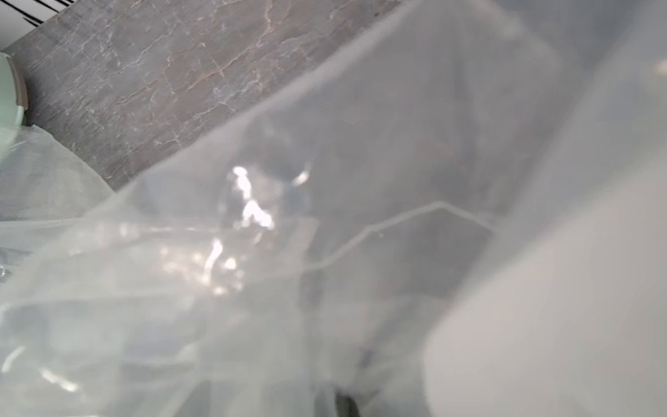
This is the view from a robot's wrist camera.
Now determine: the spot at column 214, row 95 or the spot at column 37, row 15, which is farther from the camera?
The spot at column 37, row 15.
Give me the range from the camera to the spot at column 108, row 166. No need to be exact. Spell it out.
Thirty-two centimetres.
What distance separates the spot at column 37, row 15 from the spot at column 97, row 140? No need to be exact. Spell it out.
Twenty-two centimetres.
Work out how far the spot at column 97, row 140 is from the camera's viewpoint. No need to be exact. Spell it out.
Thirty-three centimetres.
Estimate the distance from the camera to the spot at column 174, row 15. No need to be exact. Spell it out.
Thirty-five centimetres.
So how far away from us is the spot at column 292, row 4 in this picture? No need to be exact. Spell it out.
Thirty-one centimetres.
